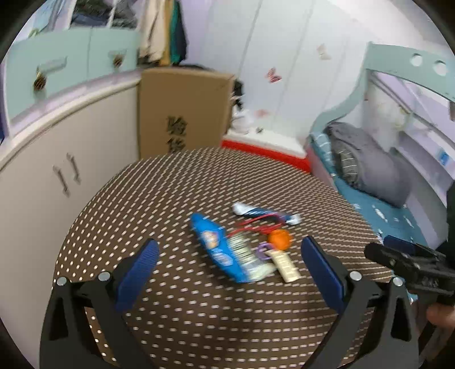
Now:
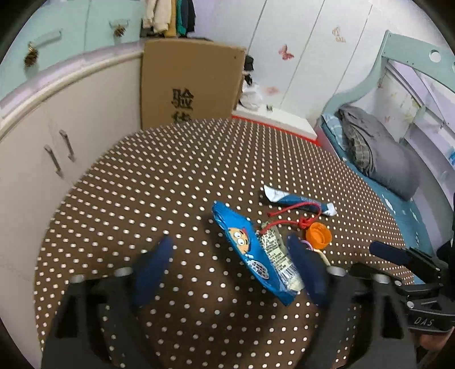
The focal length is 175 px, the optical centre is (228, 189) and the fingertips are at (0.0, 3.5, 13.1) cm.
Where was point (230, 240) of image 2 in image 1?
[203, 238]
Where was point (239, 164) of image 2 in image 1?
[219, 184]
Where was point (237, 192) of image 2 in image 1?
[214, 207]
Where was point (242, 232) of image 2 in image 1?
[213, 233]
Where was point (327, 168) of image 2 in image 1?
[300, 184]
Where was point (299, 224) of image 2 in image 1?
[262, 230]
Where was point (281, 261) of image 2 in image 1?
[244, 258]
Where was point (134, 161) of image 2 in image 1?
[130, 186]
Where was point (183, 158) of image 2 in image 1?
[173, 181]
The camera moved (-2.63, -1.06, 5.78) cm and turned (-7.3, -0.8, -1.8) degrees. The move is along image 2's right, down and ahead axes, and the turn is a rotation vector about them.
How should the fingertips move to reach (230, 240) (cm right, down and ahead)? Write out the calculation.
Match in image 1: (203, 238)
Lens distortion: small
Corrected for the turn = (203, 238) rotated by (7.3, 0.8, 1.8) degrees = (205, 214)
Parallax in y = 214 − 240 = -26 px
Pixels from centre = 214 − 189 = 25 px
Depth = (focal length × move down − pixels from centre × move ahead) / parallax = (175 × (-1.06) − 25 × 5.78) / (-26) = (-185.5 − 144.5) / (-26) = -330 / (-26) = 12.7 cm
Right of the camera = (x − centre x) × depth / focal length = (230 − 228) × 12.7 / 175 = 0.1 cm
Down from the camera = (y − centre y) × depth / focal length = (240 − 189) × 12.7 / 175 = 3.7 cm
From the fingertips = (right, down, depth) − fingertips = (0.1, 3.7, 12.7) − (0.0, 3.5, 13.1) = (0.1, 0.2, -0.4) cm
Is that point where the fingertips would close? yes
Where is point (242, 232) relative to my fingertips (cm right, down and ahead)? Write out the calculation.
Match in image 1: (213, 233)
Lens distortion: too large to triangulate
Depth ≈ 13.8 cm
Right of the camera = (x − centre x) × depth / focal length = (242 − 228) × 13.8 / 175 = 1.1 cm
Down from the camera = (y − centre y) × depth / focal length = (232 − 189) × 13.8 / 175 = 3.4 cm
From the fingertips = (right, down, depth) − fingertips = (1.1, 3.4, 13.8) − (0.0, 3.5, 13.1) = (1.1, -0.1, 0.7) cm
Is that point where the fingertips would close? maybe
